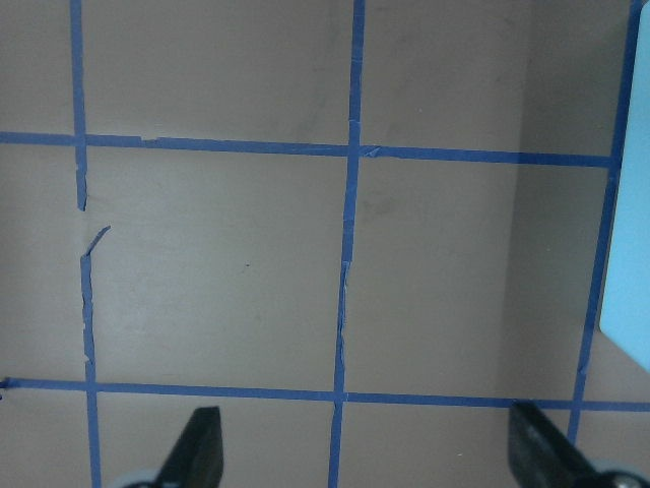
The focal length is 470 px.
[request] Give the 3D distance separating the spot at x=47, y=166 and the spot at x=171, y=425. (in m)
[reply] It's about 0.278 m.
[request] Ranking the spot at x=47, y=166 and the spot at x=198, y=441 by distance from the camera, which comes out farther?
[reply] The spot at x=47, y=166, it's more distant.
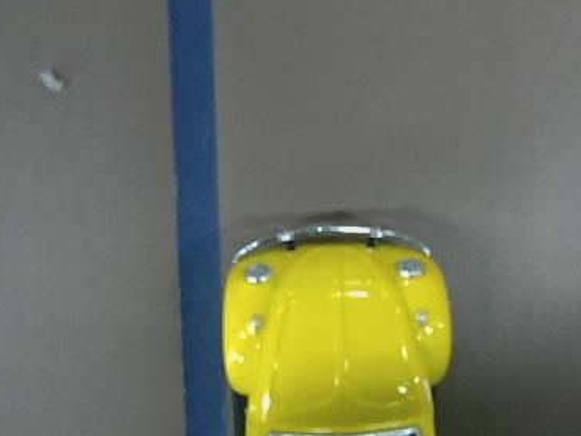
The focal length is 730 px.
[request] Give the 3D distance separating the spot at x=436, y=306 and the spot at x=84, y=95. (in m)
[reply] It's about 0.093 m.
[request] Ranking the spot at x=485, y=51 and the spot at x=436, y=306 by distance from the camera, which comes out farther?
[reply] The spot at x=485, y=51, it's more distant.
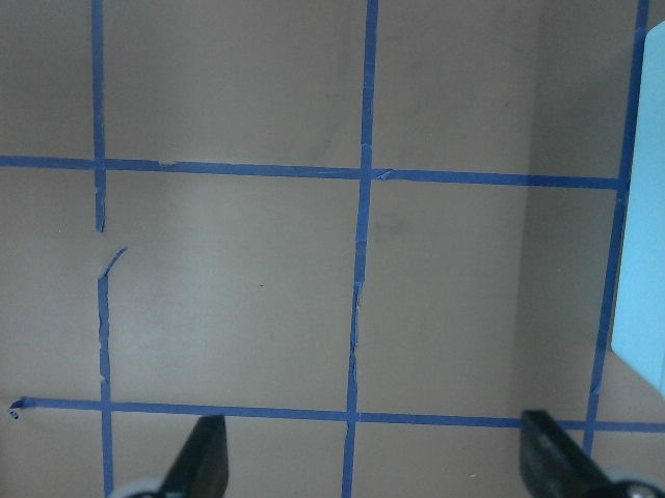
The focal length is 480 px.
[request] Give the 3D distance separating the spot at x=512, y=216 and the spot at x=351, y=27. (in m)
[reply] It's about 0.227 m.
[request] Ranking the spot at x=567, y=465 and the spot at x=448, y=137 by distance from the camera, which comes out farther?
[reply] The spot at x=448, y=137, it's more distant.
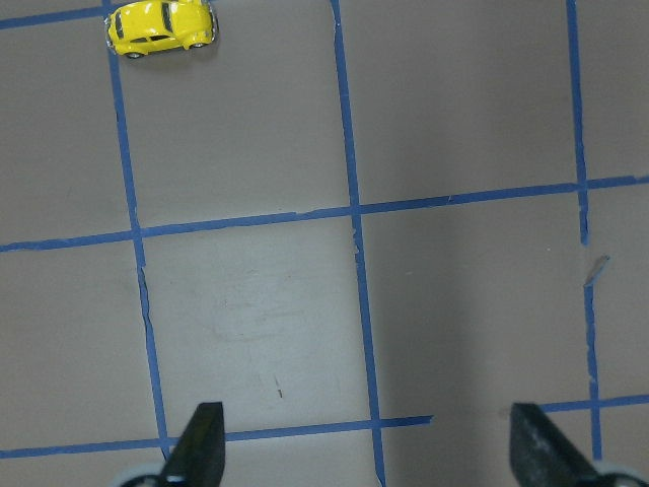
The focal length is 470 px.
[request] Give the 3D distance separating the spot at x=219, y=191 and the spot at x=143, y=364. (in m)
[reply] It's about 0.215 m.
